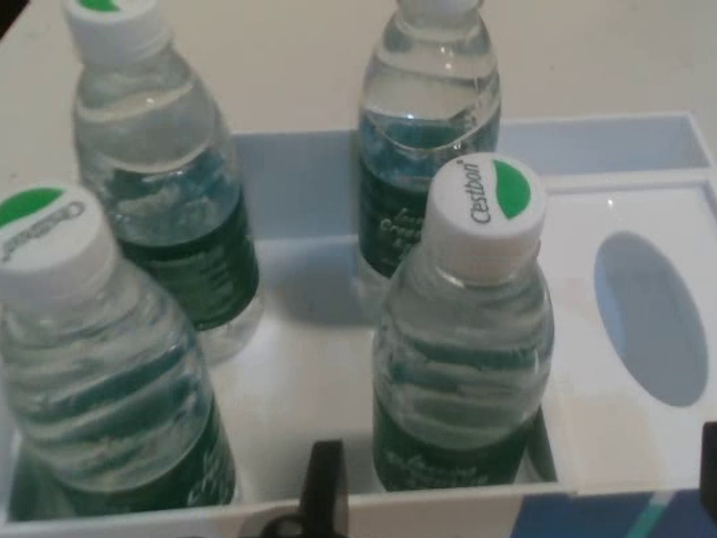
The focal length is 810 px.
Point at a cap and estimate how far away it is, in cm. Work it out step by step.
Position in the image: (482, 227)
Edge pixels: (471, 282), (496, 155)
Apparent span = √((496 − 471)² + (282 − 155)²) = 129 px
True span ≈ 3.6 cm
Distance from the camera = focal length × true span / apparent span = 810 × 3.6 / 129 = 22.6 cm
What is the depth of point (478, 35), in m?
0.307
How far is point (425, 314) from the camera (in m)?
0.237
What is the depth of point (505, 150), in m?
0.409
